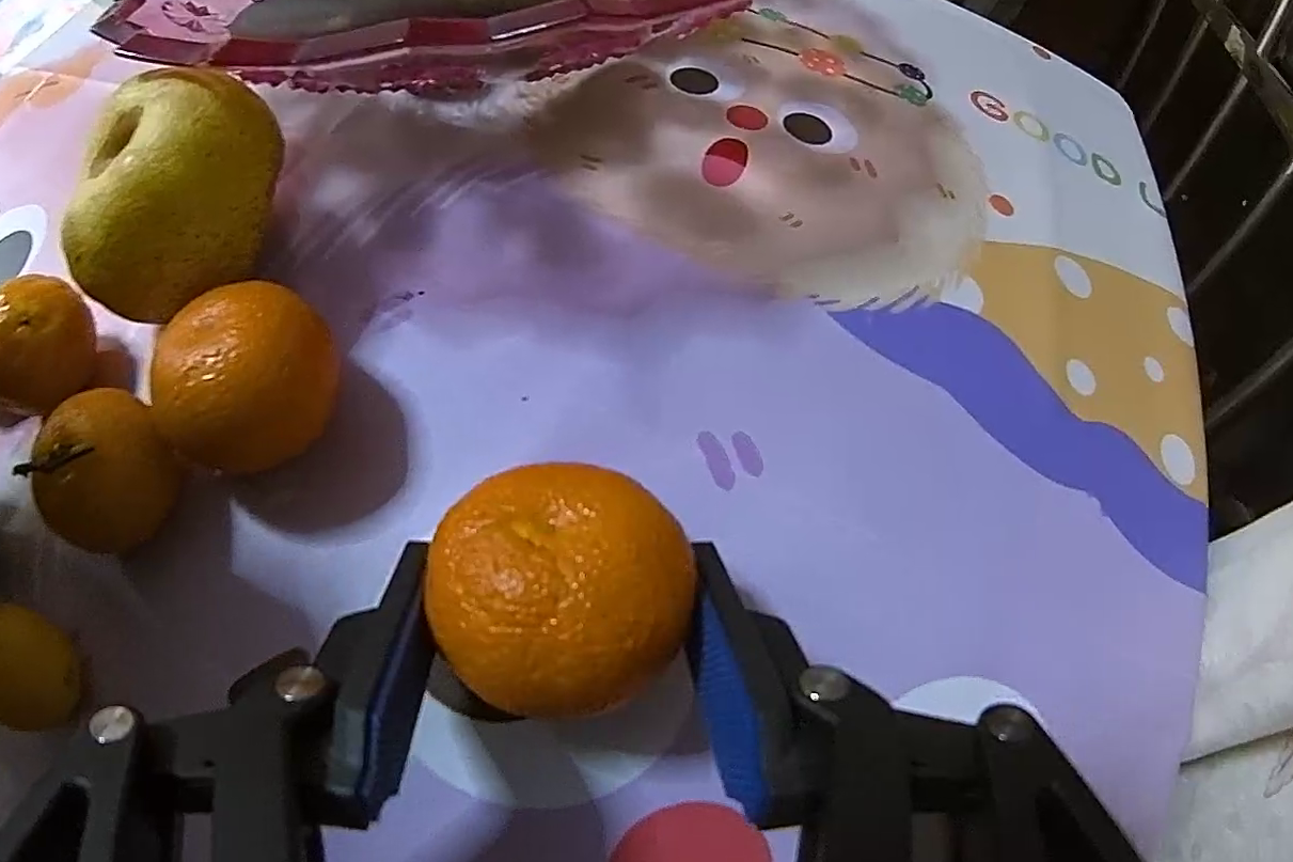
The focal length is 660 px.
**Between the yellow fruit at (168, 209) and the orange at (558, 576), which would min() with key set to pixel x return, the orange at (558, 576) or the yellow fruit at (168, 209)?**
the yellow fruit

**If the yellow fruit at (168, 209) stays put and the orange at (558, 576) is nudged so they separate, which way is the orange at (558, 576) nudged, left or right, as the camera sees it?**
right

